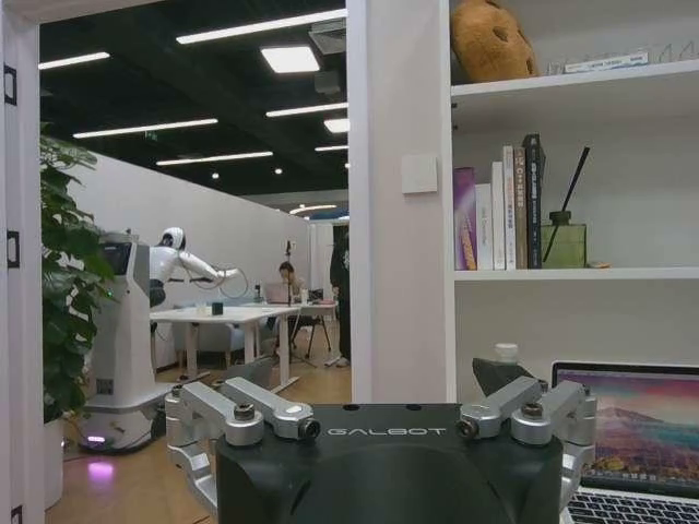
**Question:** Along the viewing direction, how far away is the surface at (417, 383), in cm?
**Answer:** 105.9 centimeters or so.

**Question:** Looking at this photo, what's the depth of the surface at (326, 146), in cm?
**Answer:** Estimated at 664.8 centimeters.

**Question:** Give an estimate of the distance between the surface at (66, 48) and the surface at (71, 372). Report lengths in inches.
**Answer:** roughly 169.0 inches

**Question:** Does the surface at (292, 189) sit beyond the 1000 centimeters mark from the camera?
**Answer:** No

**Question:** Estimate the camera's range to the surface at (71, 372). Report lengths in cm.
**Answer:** Around 199.6 centimeters.

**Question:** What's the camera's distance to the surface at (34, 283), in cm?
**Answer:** Approximately 152.2 centimeters.

